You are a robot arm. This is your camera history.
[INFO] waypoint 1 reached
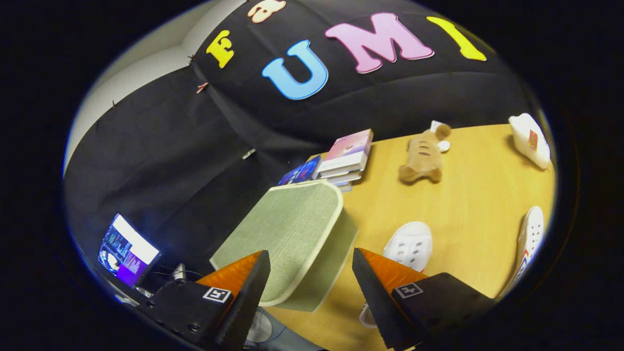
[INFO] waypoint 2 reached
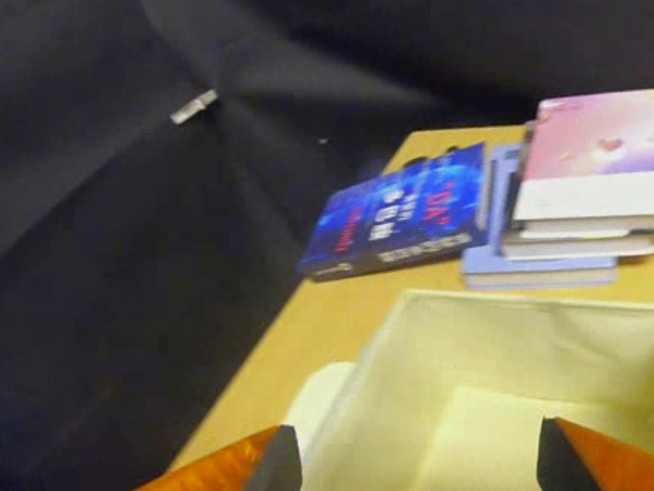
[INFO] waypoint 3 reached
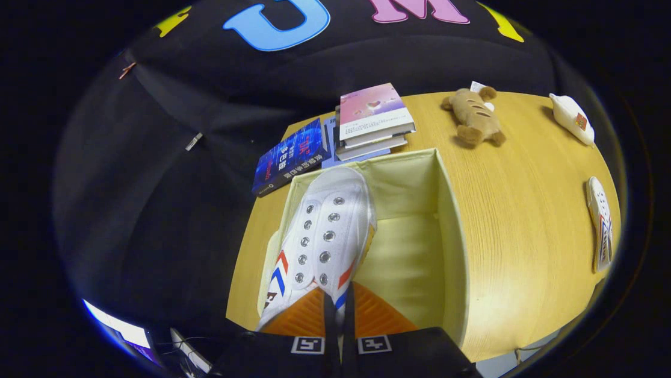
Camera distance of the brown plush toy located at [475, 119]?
I'd estimate 33 cm.

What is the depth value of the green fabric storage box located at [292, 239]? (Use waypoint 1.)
Somewhere near 24 cm.

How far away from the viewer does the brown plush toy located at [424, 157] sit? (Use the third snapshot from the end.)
It's about 38 cm away.

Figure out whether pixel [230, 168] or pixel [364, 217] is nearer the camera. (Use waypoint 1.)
Pixel [364, 217] is closer to the camera.

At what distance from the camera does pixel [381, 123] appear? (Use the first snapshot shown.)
The depth is 69 cm.

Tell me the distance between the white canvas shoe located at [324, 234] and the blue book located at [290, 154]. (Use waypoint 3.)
Looks like 42 cm.

